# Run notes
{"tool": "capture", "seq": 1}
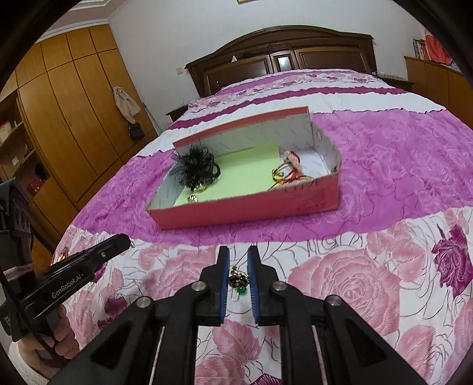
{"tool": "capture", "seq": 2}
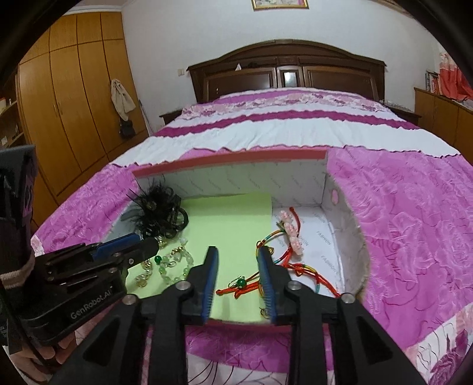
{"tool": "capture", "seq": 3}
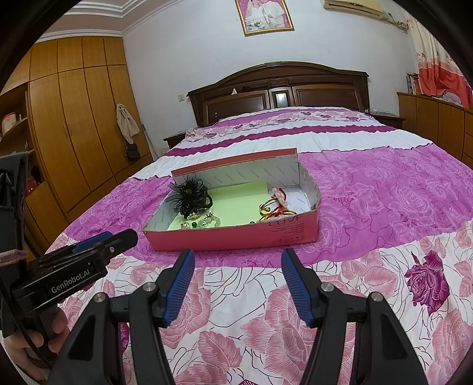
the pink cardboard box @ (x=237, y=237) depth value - 236 mm
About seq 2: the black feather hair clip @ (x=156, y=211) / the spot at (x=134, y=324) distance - 185 mm
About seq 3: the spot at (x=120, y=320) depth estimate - 58 mm
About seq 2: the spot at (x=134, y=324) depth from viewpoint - 53 mm
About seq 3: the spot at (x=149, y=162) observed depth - 2312 mm
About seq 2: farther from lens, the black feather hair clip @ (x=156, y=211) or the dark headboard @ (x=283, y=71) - the dark headboard
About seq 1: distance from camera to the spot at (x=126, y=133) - 1792 mm
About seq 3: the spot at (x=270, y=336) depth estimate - 138 mm
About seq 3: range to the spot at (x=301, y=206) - 298 mm
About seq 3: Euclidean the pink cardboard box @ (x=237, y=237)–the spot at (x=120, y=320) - 186 mm
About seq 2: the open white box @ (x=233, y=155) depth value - 200 mm
